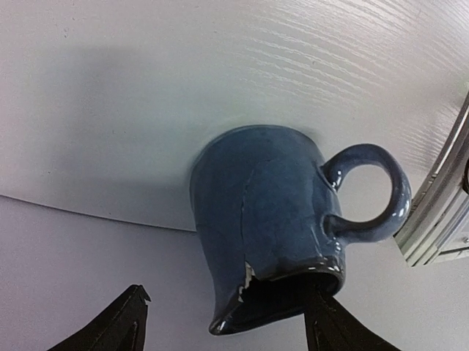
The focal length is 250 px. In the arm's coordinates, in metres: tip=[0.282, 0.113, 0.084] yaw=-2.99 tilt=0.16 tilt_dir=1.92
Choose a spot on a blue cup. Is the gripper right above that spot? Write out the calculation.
Blue cup: pixel (274, 233)
Where the gripper would land: (225, 272)
Gap right in the image ≈ 0.020 m
Gap up in the image ≈ 0.018 m
Image right, in the arm's axes = (cos(yaw), sin(yaw)) = (cos(-2.99), sin(-2.99)) = (-0.989, -0.151)
Image up, in the arm's axes = (-sin(yaw), cos(yaw)) = (0.151, -0.989)
Move = gap right · image right + gap up · image up = 0.020 · (-0.989, -0.151) + 0.018 · (0.151, -0.989) = (-0.017, -0.021) m
New position = tip + move = (0.282, 0.113) + (-0.017, -0.021) = (0.265, 0.092) m
Length of the move = √((-0.017)² + (-0.021)²) = 0.027 m
Lined up (within 0.02 m)? 0.027 ≥ 0.02, so no
